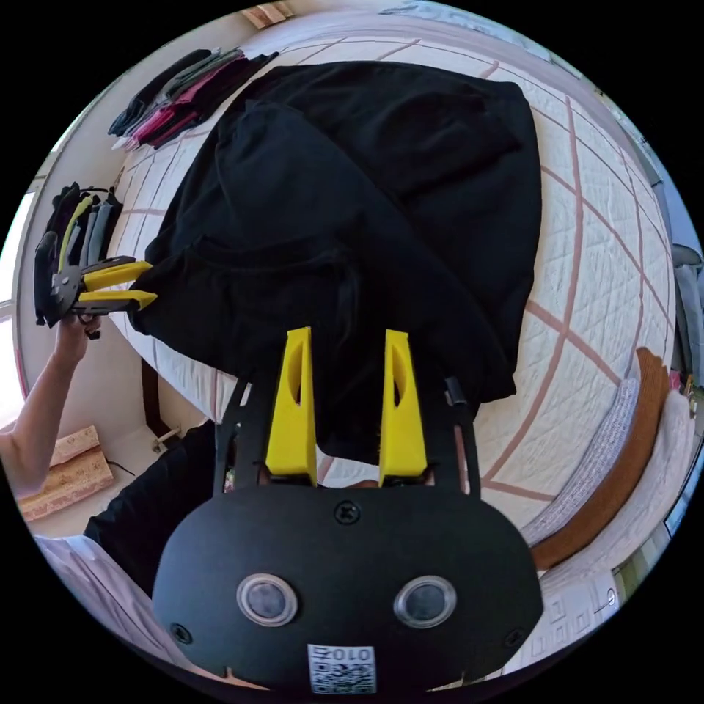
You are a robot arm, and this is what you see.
Prompt: Checking: how far is point column 362, row 201 from my camera right now? (Unit: cm)
Response: 14.7 centimetres

Prompt: Looking at this photo, what's the depth of point column 507, row 334? (Unit: cm)
Response: 14.8 centimetres

Prompt: dist point column 223, row 359 to point column 439, row 313? (Unit: cm)
Response: 23.0 centimetres

Prompt: Which one is less deep in the scene, point column 439, row 313 or point column 207, row 240?
Response: Point column 439, row 313

Prompt: distance from camera to point column 512, row 246? (Unit: cm)
Response: 13.2 centimetres

